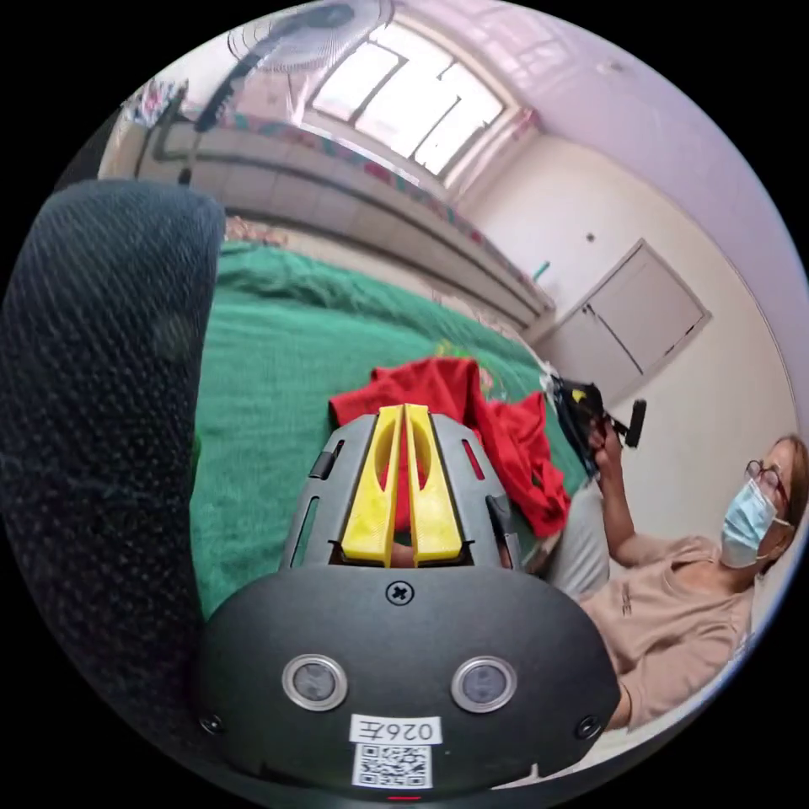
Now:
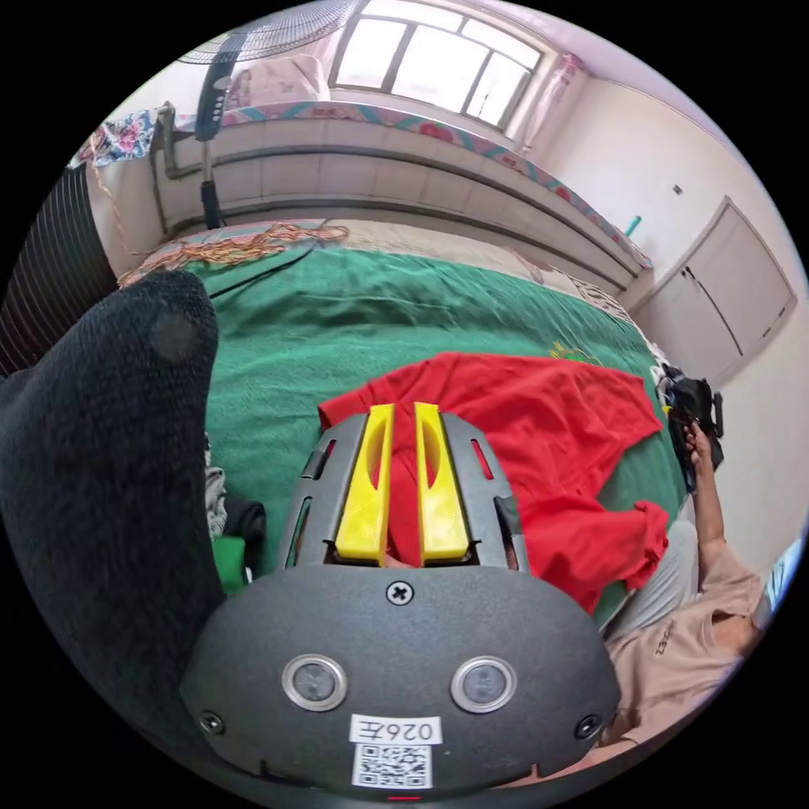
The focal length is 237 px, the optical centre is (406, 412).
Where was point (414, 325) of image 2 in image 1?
[327, 309]
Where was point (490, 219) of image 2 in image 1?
[408, 254]
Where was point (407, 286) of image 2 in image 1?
[326, 282]
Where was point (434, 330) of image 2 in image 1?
[342, 315]
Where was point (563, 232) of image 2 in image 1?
[472, 271]
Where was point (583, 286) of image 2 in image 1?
[480, 312]
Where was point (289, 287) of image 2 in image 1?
[238, 266]
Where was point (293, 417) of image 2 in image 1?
[228, 345]
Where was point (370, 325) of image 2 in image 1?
[293, 303]
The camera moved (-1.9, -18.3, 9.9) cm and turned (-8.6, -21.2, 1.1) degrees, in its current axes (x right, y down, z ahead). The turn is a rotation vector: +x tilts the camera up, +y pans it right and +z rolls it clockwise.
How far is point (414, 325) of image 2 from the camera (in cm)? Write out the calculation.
Same point in image 1: (327, 309)
Lens distortion: too large to triangulate
Depth by eye ≈ 47.8 cm
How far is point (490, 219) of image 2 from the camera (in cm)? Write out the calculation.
Same point in image 1: (408, 254)
Lens distortion: too large to triangulate
Depth by eye ≈ 121.5 cm
